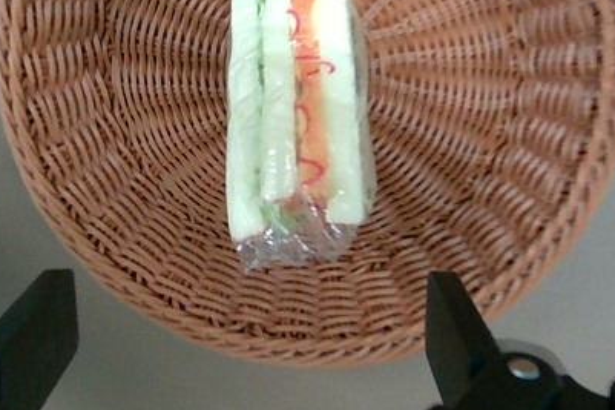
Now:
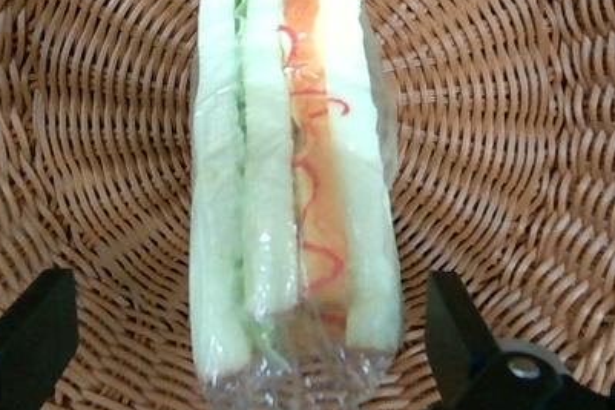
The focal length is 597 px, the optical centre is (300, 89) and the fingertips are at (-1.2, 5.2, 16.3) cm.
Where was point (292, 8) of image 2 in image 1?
out of view
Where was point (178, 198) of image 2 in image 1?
[221, 137]
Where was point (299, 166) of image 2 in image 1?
[299, 108]
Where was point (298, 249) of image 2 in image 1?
[294, 160]
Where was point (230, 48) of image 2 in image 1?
[254, 26]
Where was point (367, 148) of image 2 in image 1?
[344, 95]
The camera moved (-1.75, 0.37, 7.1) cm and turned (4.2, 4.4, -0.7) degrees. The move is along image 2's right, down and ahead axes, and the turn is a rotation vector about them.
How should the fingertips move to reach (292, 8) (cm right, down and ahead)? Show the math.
In image 1: out of view, so can't triangulate
Depth ~ 17.3 cm
Right of the camera = (x - centre x) * depth / focal length = (292 - 300) * 17.3 / 597 = -0.2 cm
Down from the camera = (y - centre y) * depth / focal length = (8 - 89) * 17.3 / 597 = -2.3 cm
Offset = (right, down, depth) - fingertips = (-0.2, -2.3, 17.3) - (-1.2, 5.2, 16.3) = (1.0, -7.5, 1.0) cm
Between the fingers? no
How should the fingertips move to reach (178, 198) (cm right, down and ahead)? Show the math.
In image 1: (221, 137)
Lens distortion: small
Corrected for the turn = (221, 137) rotated by (-4.2, -4.4, 0.7) degrees = (172, 181)
Disparity in y = 181 - 198 = -17 px
Pixels from centre = 181 - 89 = 92 px
Depth = (focal length * move down - pixels from centre * move ahead) / disparity = (597 * 0.37 - 92 * 7.1) / (-17) = (220.89 - 653.2) / (-17) = -432.31 / (-17) = 25.4 cm
Right of the camera = (x - centre x) * depth / focal length = (178 - 300) * 25.4 / 597 = -5.2 cm
Down from the camera = (y - centre y) * depth / focal length = (198 - 89) * 25.4 / 597 = 4.6 cm
Offset = (right, down, depth) - fingertips = (-5.2, 4.6, 25.4) - (-1.2, 5.2, 16.3) = (-4.0, -0.6, 9.1) cm
Between the fingers? no
